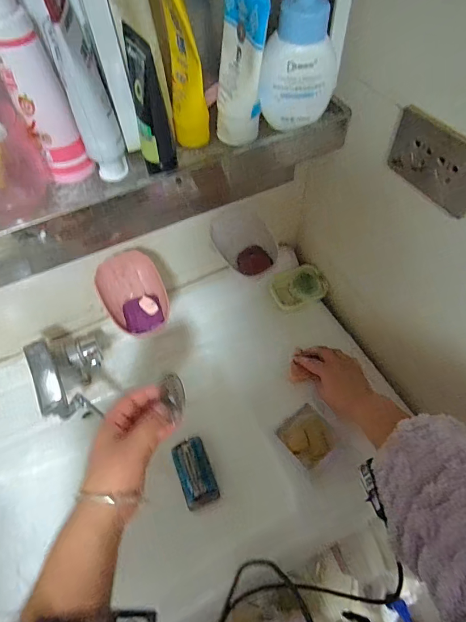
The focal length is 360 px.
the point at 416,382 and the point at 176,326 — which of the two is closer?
the point at 416,382

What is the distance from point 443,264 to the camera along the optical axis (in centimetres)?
43.8

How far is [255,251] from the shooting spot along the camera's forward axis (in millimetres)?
558

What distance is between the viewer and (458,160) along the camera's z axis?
353mm

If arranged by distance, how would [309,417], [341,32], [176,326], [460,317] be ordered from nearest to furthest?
[341,32], [460,317], [309,417], [176,326]

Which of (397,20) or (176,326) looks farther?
(176,326)

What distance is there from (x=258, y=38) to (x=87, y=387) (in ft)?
1.841

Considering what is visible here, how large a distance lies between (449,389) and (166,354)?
46.5 cm

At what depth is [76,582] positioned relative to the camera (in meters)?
0.282

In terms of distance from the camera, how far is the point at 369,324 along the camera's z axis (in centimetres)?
60.8

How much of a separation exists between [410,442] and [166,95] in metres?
0.438

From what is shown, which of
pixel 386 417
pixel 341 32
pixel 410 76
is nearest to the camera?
pixel 341 32

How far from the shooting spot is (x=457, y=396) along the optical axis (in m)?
0.489

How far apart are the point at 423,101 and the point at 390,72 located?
58 mm

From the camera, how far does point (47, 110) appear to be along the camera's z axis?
12.54 inches

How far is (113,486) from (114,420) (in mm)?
63

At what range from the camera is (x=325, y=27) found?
0.339 m

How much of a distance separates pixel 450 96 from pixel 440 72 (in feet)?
0.086

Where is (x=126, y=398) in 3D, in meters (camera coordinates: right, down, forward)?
(-0.113, 0.093, 0.385)

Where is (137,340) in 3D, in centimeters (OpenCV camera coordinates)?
(-17.9, 5.5, 68.1)

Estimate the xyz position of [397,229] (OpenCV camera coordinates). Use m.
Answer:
(0.223, -0.110, 0.492)

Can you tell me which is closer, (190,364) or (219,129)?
(219,129)

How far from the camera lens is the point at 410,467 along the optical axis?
36.6 centimetres
